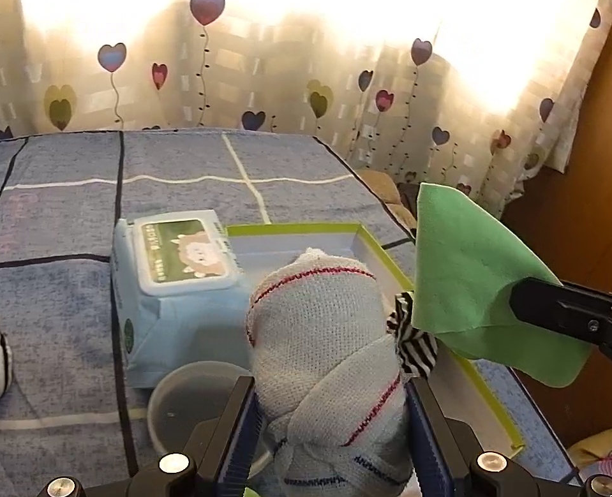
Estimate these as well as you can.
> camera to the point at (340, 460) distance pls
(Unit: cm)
9.0cm or so.
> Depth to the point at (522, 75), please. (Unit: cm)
77.6cm from the camera.
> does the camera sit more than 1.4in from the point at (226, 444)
yes
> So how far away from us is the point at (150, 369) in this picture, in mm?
The depth is 216mm.
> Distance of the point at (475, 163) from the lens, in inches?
Looks like 36.5in.
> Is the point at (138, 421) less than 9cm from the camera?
no
